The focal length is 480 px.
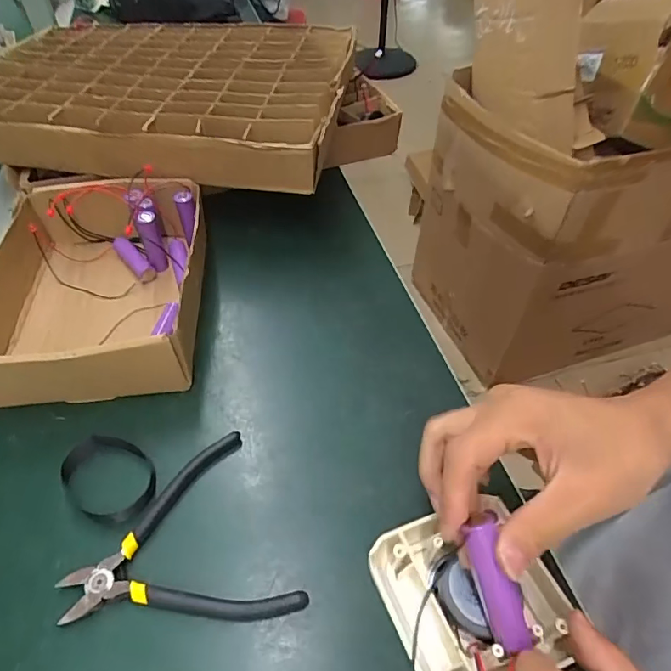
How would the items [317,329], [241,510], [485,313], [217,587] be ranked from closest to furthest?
[217,587] < [241,510] < [317,329] < [485,313]

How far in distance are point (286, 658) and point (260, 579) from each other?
0.045 m

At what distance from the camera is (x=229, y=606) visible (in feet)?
0.967

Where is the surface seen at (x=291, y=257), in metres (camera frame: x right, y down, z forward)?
(-0.048, -0.084, 0.510)

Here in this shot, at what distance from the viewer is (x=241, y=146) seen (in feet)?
1.436

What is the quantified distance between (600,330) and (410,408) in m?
1.010

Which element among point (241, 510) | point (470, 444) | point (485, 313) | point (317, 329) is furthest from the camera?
point (485, 313)

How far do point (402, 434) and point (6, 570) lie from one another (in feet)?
0.939

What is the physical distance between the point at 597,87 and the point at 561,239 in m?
0.298

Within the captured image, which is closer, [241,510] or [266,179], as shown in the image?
[241,510]

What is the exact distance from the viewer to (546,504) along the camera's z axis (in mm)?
257

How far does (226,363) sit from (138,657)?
8.38 inches

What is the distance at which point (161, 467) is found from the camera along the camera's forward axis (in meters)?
0.355

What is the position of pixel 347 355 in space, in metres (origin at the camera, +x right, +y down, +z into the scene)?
(0.009, 0.017, 0.437)

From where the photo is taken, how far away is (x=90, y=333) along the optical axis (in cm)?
43.4

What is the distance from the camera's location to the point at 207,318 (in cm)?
44.6

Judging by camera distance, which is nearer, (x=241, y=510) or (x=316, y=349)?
(x=241, y=510)

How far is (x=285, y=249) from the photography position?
51.4 centimetres

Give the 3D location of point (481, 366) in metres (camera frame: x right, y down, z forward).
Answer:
(0.372, 0.077, 1.300)

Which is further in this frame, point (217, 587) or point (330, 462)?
point (330, 462)

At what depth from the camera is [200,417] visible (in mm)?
385

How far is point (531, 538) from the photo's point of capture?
25.4cm

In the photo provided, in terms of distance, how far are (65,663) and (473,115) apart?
3.104 feet
